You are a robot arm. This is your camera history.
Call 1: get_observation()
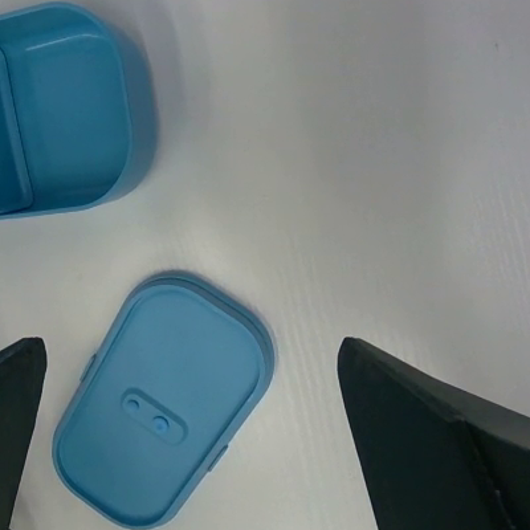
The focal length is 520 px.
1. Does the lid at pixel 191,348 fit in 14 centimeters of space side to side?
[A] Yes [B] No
A
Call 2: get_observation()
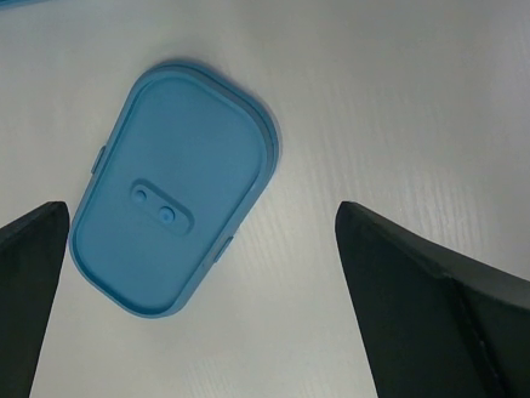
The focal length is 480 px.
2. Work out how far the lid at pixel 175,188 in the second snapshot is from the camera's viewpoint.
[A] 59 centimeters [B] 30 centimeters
B
